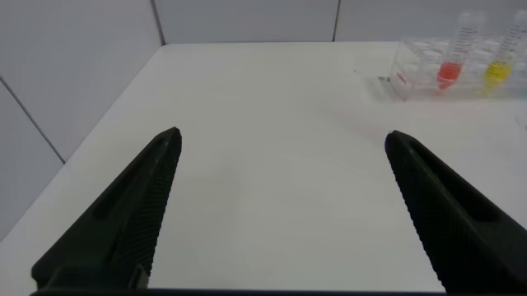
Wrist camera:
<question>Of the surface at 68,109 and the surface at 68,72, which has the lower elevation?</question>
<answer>the surface at 68,109</answer>
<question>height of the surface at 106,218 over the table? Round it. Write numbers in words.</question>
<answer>seventeen centimetres</answer>
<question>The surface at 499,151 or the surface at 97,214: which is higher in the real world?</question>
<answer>the surface at 97,214</answer>
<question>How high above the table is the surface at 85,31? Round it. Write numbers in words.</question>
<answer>eleven centimetres</answer>
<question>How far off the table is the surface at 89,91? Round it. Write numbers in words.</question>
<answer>five centimetres</answer>
